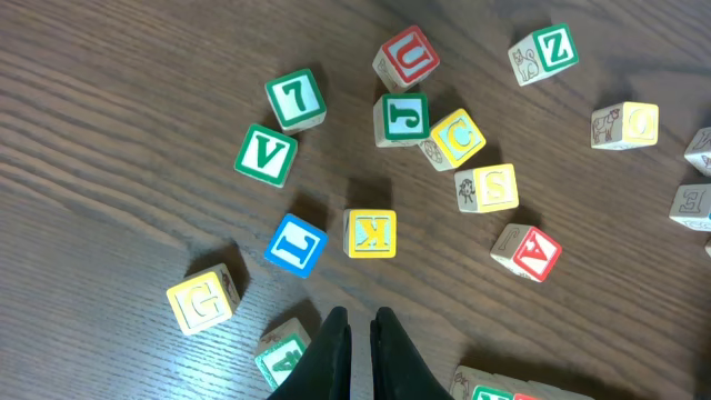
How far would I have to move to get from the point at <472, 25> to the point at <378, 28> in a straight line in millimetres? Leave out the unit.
74
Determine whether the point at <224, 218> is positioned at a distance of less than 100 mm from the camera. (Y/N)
N
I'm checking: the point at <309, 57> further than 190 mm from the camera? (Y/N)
Y
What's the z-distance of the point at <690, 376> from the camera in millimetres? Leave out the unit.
301
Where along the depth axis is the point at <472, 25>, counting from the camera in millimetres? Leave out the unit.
272
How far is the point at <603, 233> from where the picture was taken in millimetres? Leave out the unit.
289
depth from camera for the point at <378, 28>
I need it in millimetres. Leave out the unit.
260
